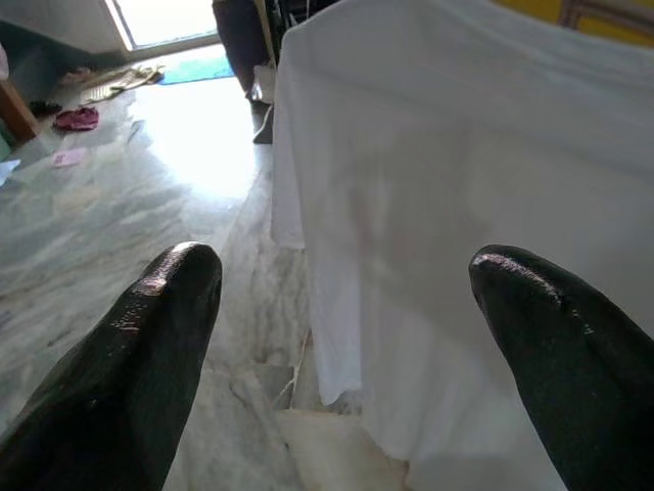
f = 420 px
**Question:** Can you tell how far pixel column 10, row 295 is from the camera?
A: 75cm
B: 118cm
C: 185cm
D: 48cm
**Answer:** B

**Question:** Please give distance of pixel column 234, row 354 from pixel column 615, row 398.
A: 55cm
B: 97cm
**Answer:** B

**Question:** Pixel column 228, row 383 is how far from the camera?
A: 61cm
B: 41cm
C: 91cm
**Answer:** C

